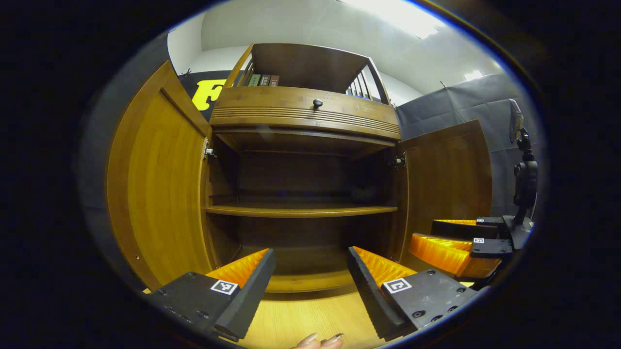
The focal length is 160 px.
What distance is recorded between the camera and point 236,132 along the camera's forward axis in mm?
365

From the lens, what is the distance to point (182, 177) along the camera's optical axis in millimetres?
213

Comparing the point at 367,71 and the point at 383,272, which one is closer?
the point at 383,272

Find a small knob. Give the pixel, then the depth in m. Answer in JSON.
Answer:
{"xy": [317, 103], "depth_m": 0.376}

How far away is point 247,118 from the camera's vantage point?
35.5 cm

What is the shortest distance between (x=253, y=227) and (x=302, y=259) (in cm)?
29.5

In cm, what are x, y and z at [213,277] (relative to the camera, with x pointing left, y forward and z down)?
(6.8, 7.3, 8.1)

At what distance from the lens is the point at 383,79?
147.9cm

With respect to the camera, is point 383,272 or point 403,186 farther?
point 403,186

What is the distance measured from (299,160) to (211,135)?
0.450 meters

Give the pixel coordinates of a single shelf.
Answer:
[301,210]

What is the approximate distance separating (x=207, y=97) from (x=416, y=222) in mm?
1282

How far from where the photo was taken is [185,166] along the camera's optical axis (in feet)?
0.730

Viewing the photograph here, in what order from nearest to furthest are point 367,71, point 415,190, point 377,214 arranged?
point 415,190
point 377,214
point 367,71

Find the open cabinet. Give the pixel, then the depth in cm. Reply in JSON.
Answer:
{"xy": [301, 165], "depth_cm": 73.7}

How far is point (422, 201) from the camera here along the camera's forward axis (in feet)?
1.098

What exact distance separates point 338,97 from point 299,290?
0.687 m

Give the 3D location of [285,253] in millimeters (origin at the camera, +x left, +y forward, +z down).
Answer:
(115, 671, 423)

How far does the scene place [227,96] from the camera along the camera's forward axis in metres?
0.351

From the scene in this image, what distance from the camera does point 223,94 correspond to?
0.350 metres
